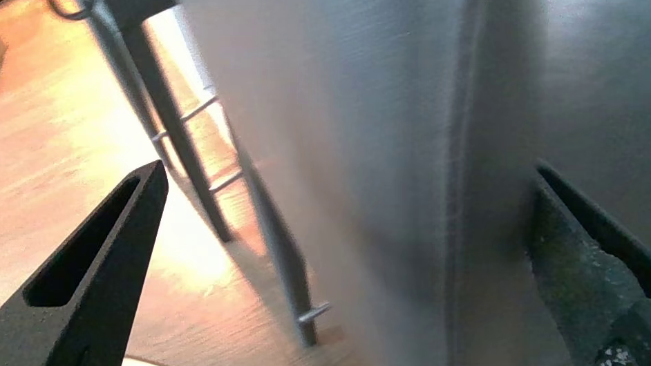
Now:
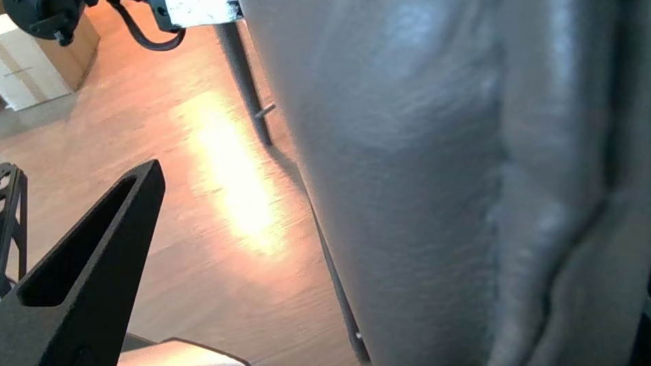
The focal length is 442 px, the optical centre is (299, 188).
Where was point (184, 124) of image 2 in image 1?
[85, 145]
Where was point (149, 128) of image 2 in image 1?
[49, 149]
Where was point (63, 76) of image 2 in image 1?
out of view
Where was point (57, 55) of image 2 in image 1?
out of view
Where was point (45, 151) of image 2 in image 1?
out of view
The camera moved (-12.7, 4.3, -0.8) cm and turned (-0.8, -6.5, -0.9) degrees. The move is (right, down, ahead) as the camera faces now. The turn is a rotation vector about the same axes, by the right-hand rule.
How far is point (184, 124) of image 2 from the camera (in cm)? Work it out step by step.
Match in image 1: (85, 145)
Lens distortion: small
With the camera's turn undone = (85, 145) rotated by (0.8, 6.5, 0.9) degrees = (144, 138)
Parallax in x = 144 - 184 = -40 px
Pixels from centre = 144 - 299 = -155 px
Depth = (focal length × move right - pixels from centre × move ahead) / parallax = (442 × (-12.7) - (-155) × (-0.8)) / (-40) = (-5613.4 - 124) / (-40) = -5737.4 / (-40) = 143.4 cm
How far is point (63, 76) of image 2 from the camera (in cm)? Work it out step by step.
Match in image 1: out of view, so can't triangulate
Depth by eye ≈ 177.1 cm
